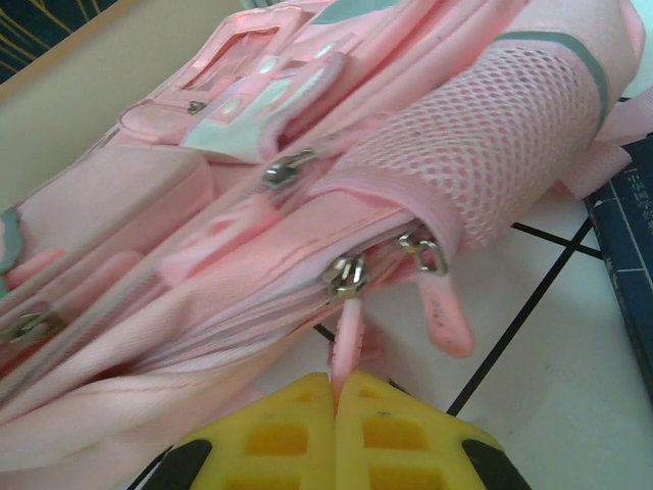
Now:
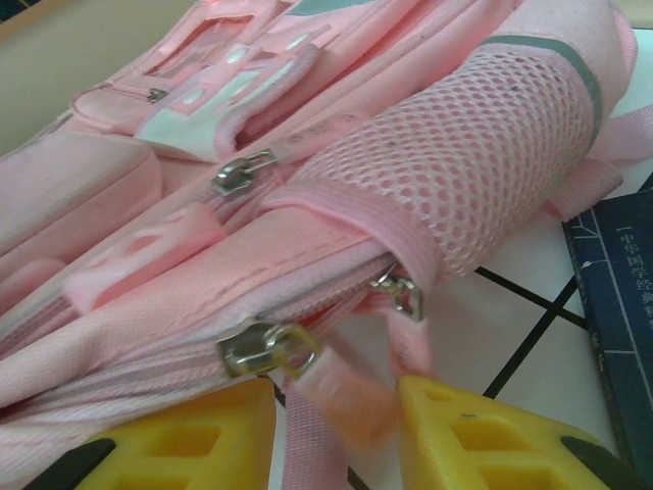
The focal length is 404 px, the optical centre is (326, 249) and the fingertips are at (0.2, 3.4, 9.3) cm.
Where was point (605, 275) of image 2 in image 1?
[615, 210]
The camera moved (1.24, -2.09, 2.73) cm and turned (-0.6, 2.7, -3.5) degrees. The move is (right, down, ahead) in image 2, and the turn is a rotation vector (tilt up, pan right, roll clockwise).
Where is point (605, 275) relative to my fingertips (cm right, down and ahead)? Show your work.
In image 1: (615, 210)
Lens distortion: small
With the camera's turn undone = (615, 210) rotated by (0.6, -2.7, 3.5) degrees = (589, 224)
Disparity in y = 224 − 275 = -51 px
Pixels from centre = 224 − 249 = -25 px
Depth = (focal length × move down − pixels from centre × move ahead) / disparity = (404 × (-2.09) − (-25) × 2.73) / (-51) = (-844.36 − (-68.25)) / (-51) = -776.11 / (-51) = 15.2 cm
Right of the camera = (x − centre x) × depth / focal length = (605 − 326) × 15.2 / 404 = 10.5 cm
Down from the camera = (y − centre y) × depth / focal length = (275 − 249) × 15.2 / 404 = 1.0 cm
Offset = (right, down, depth) − fingertips = (10.5, 1.0, 15.2) − (0.2, 3.4, 9.3) = (10.3, -2.4, 5.9) cm
Would the fingertips close on that exact spot? no
